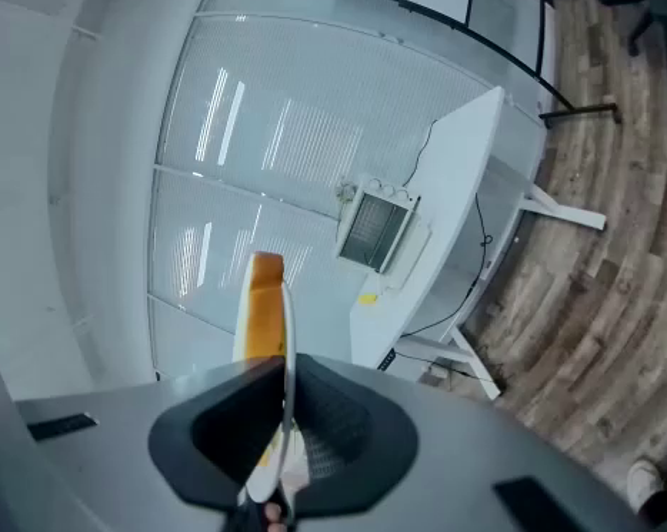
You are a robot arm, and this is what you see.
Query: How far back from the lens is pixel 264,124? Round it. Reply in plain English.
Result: Depth: 40 inches.
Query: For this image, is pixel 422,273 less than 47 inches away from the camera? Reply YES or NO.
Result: YES
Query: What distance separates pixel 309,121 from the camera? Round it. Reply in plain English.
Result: 40 inches, roughly.
